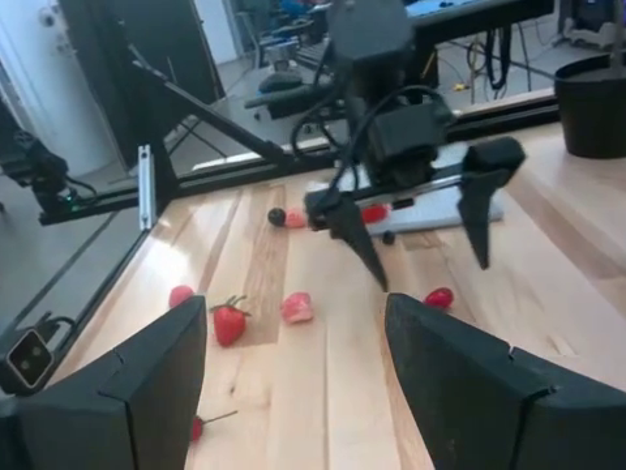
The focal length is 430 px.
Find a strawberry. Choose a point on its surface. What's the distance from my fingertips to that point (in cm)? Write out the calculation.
Where the fingertips would meet: pixel (297, 309), depth ≈ 10.9 cm
Strawberry: pixel (227, 317), depth ≈ 39.0 cm
Forward = object depth − fingertip depth = 39.0 − 10.9 = 28.1 cm
Right of the fingertips ≈ -3.7 cm
Down from the fingertips ≈ 5.6 cm
Distance = √(forward² + right² + down²) = √(28.1² + (-3.7)² + 5.6²) = 28.9 cm
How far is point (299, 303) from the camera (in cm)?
39.1
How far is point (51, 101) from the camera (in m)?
3.708
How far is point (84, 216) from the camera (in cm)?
81.5
